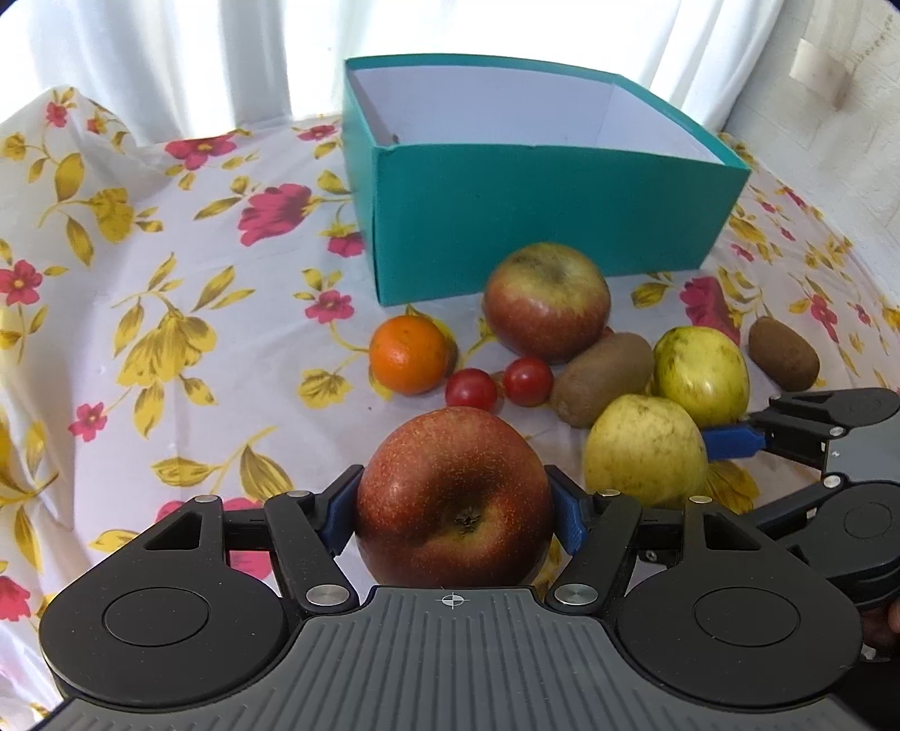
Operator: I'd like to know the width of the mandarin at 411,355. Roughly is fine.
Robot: 4 cm
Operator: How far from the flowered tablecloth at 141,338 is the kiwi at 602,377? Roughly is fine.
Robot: 29 cm
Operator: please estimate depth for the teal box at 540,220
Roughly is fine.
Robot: 23 cm
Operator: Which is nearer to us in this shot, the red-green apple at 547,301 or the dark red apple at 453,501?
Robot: the dark red apple
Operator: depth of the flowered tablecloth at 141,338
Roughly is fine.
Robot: 23 cm
